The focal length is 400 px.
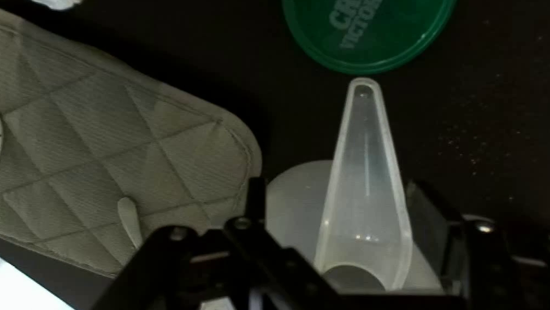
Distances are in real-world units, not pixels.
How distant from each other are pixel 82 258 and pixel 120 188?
0.331 ft

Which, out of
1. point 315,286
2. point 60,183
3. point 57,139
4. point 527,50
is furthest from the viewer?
point 60,183

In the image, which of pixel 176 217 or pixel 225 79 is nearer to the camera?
pixel 225 79

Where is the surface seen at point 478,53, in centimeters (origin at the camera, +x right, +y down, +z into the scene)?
(10.8, -5.4, 21.8)

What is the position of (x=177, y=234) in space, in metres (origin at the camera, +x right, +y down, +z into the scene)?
(-0.029, 0.023, 0.116)

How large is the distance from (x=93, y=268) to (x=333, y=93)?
0.861 feet

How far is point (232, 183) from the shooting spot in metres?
0.268

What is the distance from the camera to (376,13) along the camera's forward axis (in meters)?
0.214

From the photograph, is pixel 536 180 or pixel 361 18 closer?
pixel 361 18

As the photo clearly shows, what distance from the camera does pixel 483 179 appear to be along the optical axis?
0.260m

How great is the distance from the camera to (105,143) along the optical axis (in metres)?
0.267

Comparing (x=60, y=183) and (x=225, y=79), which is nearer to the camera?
(x=225, y=79)

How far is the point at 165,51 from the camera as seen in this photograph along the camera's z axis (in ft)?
0.802

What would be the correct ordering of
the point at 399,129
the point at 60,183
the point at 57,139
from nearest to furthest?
the point at 399,129
the point at 57,139
the point at 60,183

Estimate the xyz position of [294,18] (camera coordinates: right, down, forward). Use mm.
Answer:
(10, -74, 220)

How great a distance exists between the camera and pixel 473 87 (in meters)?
0.229

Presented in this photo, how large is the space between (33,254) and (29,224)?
71mm

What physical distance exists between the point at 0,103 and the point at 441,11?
0.276m

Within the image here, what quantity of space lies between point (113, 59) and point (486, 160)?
0.236 meters

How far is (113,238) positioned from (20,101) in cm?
12.4

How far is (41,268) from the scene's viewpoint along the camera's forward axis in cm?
38.9

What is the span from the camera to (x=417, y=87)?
0.234 m

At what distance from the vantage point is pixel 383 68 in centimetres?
22.7
